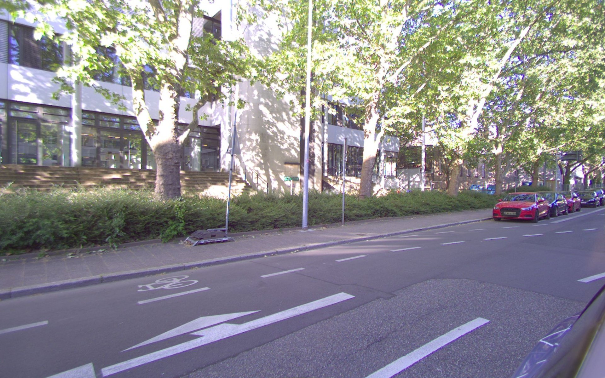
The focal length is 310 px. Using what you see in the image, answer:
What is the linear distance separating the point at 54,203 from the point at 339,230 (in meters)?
7.72

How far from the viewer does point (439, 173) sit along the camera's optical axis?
49.2 metres

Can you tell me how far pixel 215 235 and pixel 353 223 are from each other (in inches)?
236

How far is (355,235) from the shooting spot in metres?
9.83

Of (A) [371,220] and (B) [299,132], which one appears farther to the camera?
(B) [299,132]

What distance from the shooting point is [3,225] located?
6077 millimetres

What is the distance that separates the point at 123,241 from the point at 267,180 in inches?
491

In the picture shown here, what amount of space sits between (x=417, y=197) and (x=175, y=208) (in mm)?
13633

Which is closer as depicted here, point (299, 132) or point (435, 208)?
point (435, 208)

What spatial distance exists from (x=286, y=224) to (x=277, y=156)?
10.0m

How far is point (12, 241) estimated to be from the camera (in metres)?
6.01

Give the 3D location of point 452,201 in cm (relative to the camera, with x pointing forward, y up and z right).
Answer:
(1819, -91, 893)

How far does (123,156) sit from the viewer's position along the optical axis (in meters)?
22.1

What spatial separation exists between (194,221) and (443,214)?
13.3 metres

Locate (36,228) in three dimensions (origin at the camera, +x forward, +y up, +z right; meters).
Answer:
(6.29, -0.84, -5.26)

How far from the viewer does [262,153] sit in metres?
19.2

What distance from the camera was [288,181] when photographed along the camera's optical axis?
20430mm

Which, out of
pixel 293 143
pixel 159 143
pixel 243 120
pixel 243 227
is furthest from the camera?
pixel 293 143

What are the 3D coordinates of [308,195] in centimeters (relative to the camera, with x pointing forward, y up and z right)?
(1056, -32, 34)

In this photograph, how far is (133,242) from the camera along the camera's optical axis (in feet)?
24.0

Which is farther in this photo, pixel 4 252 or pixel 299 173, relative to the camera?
pixel 299 173

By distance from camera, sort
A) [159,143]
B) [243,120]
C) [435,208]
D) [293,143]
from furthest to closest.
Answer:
1. [293,143]
2. [243,120]
3. [435,208]
4. [159,143]

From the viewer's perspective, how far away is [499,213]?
15.4 meters
